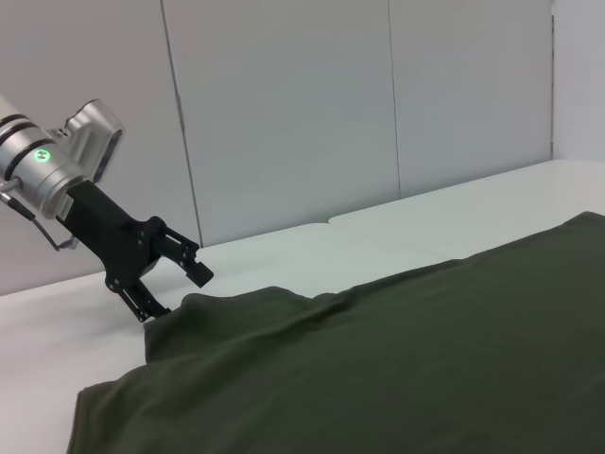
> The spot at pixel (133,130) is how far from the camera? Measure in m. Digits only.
0.795
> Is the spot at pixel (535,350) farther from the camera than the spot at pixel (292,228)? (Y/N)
N
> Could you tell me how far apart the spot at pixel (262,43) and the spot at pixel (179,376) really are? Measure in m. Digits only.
0.567
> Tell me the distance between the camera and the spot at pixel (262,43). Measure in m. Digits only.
0.863
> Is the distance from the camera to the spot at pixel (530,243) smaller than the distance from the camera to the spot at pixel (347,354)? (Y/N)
N
